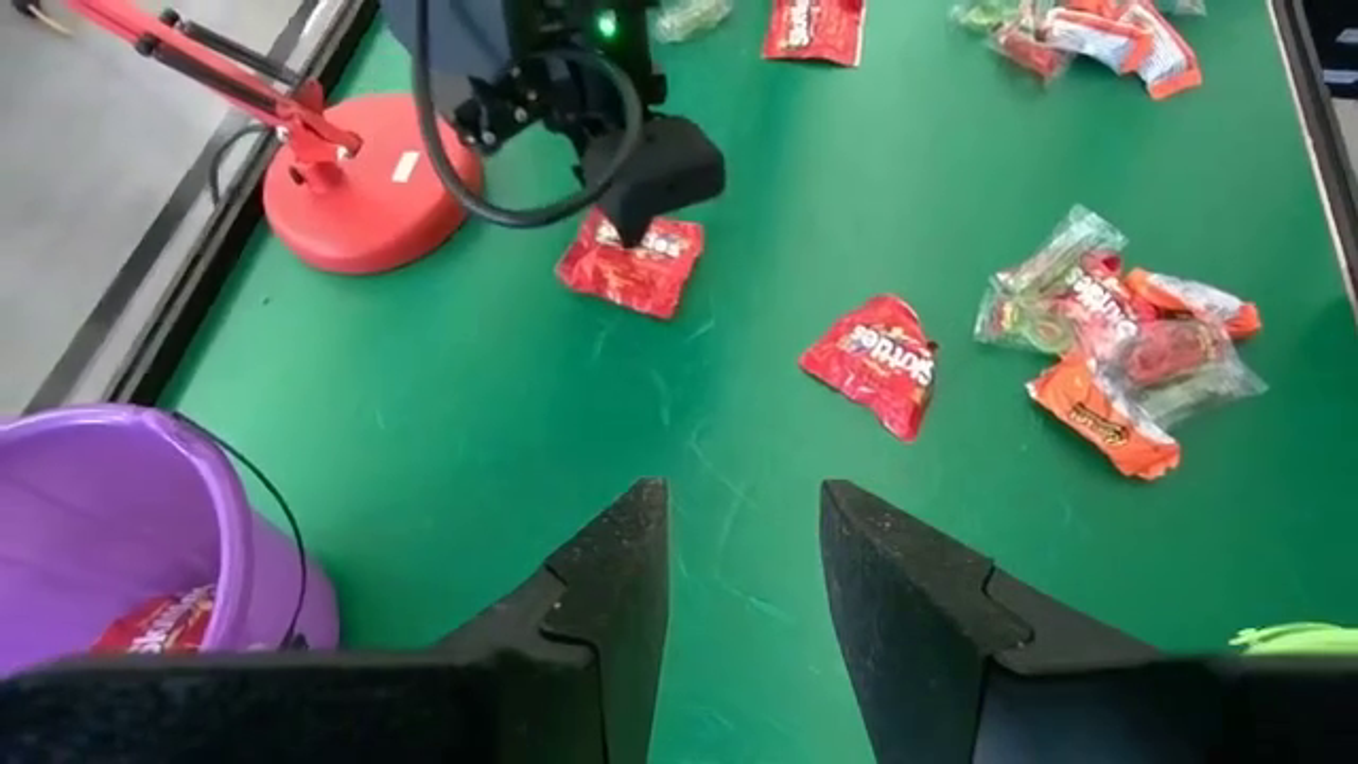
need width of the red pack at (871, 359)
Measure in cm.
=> 6.9 cm
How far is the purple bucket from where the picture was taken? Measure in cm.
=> 32.5 cm
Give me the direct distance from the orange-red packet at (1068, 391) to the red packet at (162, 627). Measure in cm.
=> 46.7 cm
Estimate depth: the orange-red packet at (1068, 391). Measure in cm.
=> 37.3 cm
